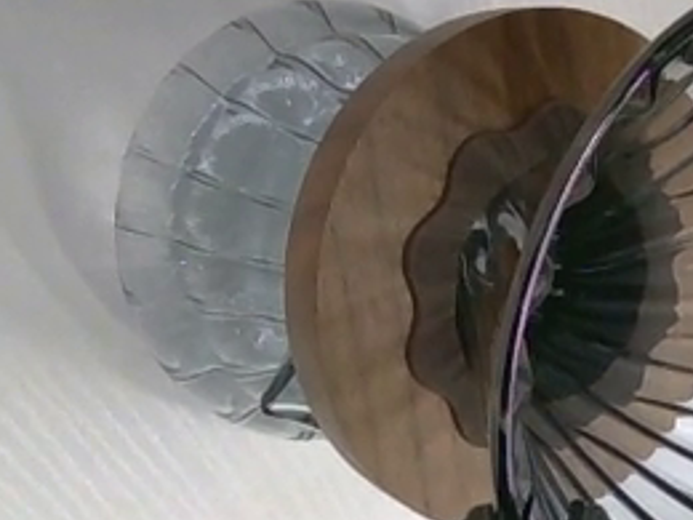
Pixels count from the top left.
In this photo, does the spot at (331, 310) lie less than 9 cm from the point the shot was taken from? Answer: no
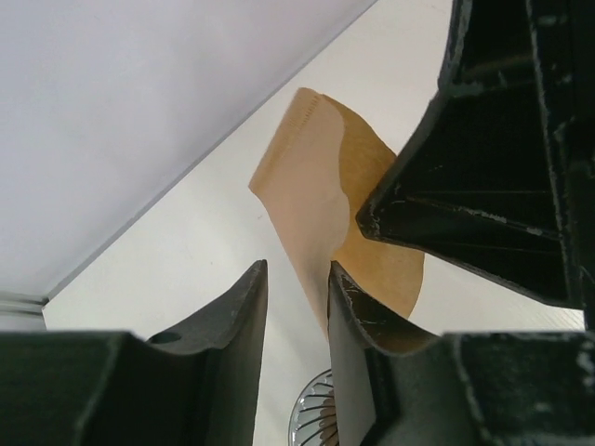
In this photo, does the spot at (467, 293) lie less than 60 cm from the point the shot was taken from? Answer: yes
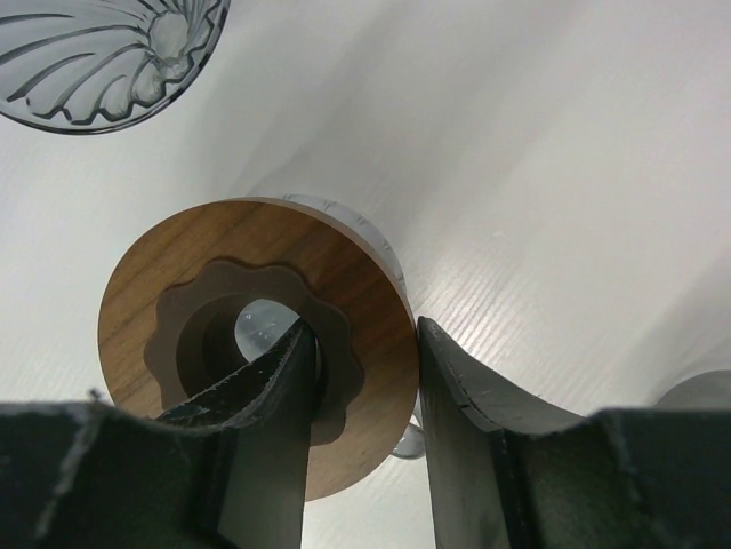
In this photo, does the spot at (319, 478) lie less than 20 cm from the point the shot was taken from? Answer: yes
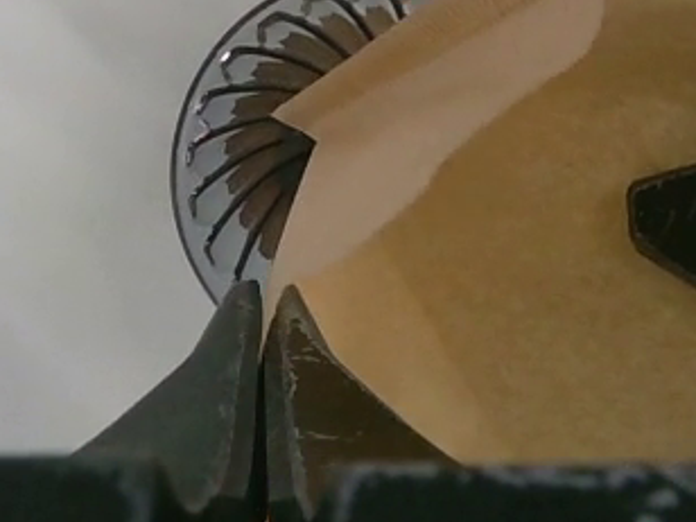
In this photo, does the spot at (450, 168) lie less than 7.7 cm from the point the shot was taken from? Answer: no
